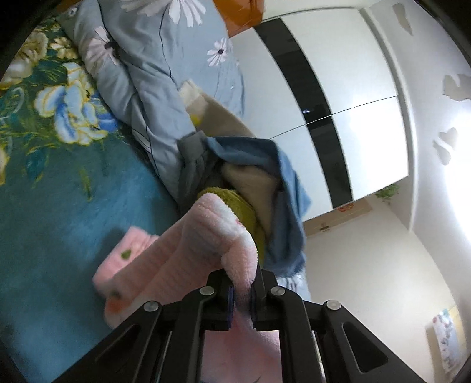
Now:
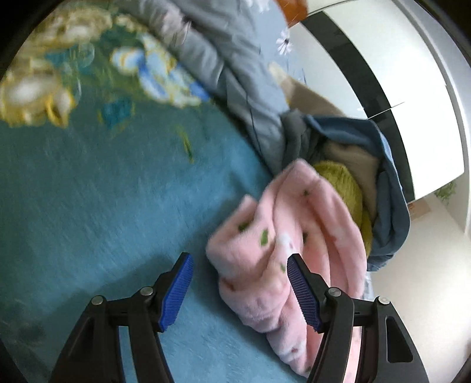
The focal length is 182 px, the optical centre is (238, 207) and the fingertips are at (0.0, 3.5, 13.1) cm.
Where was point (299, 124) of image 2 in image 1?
[195, 148]
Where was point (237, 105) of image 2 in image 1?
[139, 133]
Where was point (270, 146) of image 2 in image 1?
[167, 171]
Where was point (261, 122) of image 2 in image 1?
[158, 149]
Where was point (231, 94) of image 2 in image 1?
[134, 123]
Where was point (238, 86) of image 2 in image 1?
[141, 115]
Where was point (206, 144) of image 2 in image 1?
[104, 179]
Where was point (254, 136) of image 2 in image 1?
[153, 162]
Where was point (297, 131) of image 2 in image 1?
[191, 156]
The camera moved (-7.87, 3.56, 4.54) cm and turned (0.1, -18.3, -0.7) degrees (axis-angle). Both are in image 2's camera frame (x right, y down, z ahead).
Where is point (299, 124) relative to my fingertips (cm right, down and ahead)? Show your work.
Match in image 1: (195, 148)
Lens distortion: too large to triangulate
Depth by eye ≈ 27.7 cm
Right of the camera ≈ 10.6 cm
Down from the camera ≈ -14.3 cm
Offset = (right, down, depth) - fingertips = (10.6, -14.3, 27.7) - (0.0, 3.5, 13.1) = (10.6, -17.8, 14.6) cm
Would the fingertips close on that exact spot? no
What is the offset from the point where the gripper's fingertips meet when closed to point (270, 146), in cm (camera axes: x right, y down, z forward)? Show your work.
Match in image 1: (167, 171)
Lens distortion: too large to triangulate
Depth by eye ≈ 28.9 cm
Right of the camera ≈ 5.5 cm
Down from the camera ≈ -10.2 cm
Offset = (right, down, depth) - fingertips = (5.5, -10.2, 28.9) - (0.0, 3.5, 13.1) = (5.5, -13.7, 15.8) cm
Would the fingertips close on that exact spot? no
